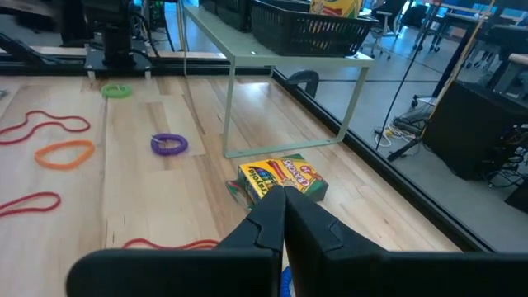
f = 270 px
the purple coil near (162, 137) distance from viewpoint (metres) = 0.41
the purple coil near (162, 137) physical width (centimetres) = 5
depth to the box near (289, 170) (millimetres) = 357
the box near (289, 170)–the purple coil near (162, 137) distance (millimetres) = 204
